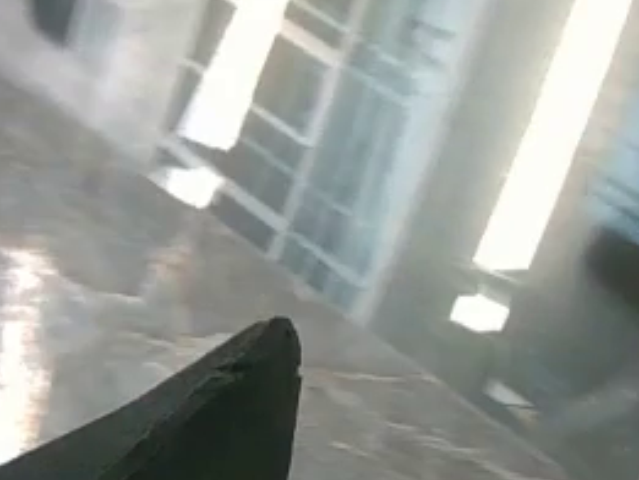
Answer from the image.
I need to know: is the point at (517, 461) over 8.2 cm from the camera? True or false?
true
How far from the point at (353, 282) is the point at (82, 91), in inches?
~3.3 in
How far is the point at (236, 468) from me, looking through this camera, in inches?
~4.8 in
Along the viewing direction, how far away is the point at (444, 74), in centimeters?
~18.4 cm
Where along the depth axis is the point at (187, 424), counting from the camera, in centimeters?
~10.7 cm
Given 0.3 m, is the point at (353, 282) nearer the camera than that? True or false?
true
